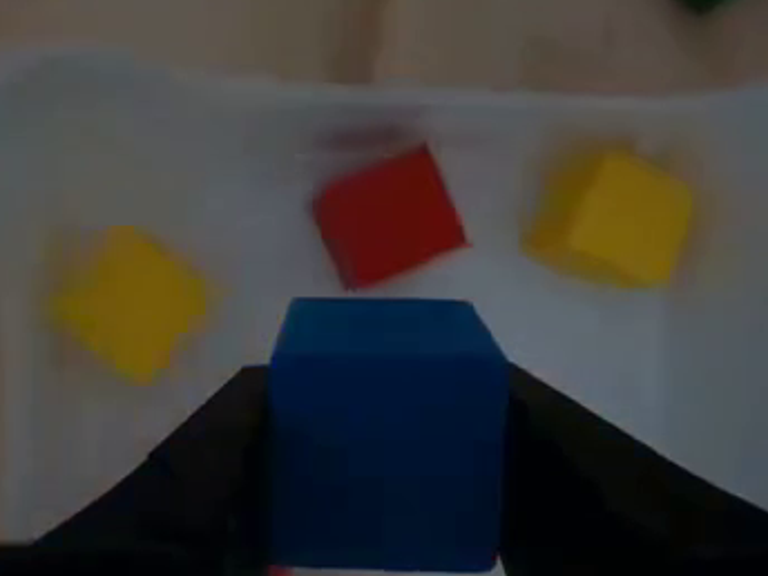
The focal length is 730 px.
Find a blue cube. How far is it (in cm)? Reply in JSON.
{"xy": [389, 434], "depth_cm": 8.6}
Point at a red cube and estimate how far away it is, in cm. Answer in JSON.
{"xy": [385, 215], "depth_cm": 18.7}
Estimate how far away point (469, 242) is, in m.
0.222
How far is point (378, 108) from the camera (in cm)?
18.6
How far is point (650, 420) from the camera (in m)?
0.230
